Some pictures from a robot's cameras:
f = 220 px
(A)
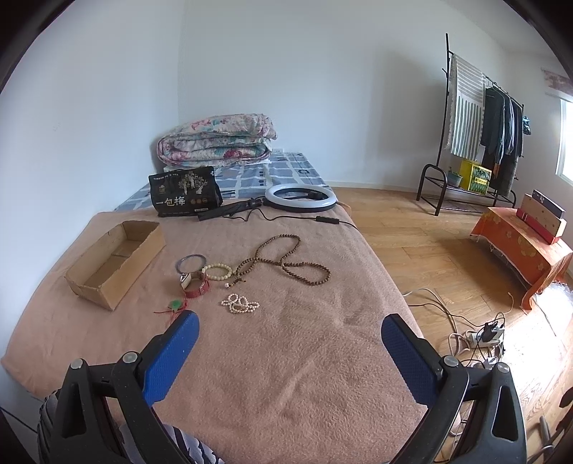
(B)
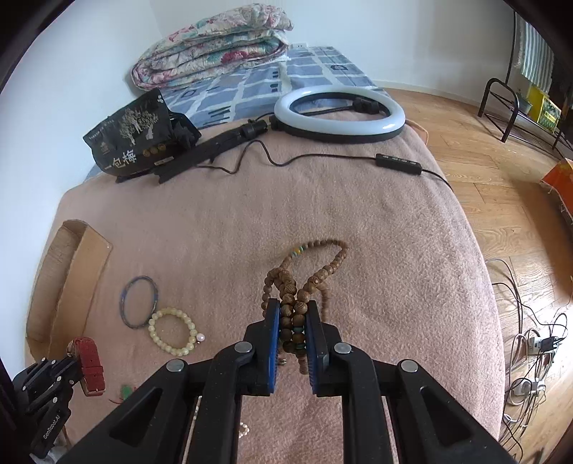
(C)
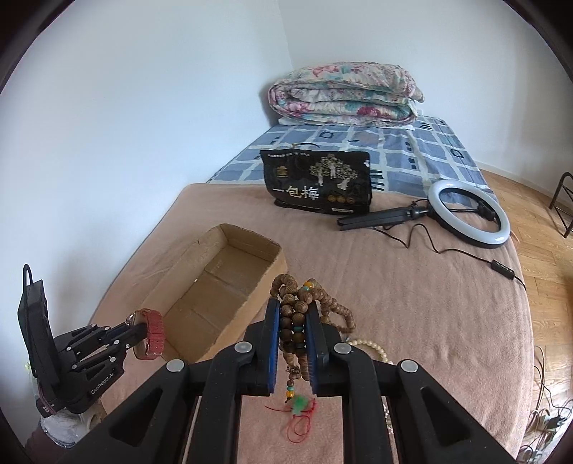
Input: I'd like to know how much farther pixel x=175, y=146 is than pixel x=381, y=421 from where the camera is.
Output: 54.4 cm.
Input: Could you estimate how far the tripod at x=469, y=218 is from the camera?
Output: 39.7 cm.
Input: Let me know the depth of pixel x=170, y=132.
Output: 55.2 cm.
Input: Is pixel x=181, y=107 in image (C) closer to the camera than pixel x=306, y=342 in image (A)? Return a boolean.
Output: False
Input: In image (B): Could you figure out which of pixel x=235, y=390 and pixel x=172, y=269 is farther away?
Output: Pixel x=172, y=269.
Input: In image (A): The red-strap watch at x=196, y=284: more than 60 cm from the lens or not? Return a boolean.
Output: False
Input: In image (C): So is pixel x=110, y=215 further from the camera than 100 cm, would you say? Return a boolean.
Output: False
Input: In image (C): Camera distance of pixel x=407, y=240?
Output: 39.8 cm.
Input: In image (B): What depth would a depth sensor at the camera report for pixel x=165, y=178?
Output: 32.4 cm.
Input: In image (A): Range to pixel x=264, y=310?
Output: 36.3 cm.
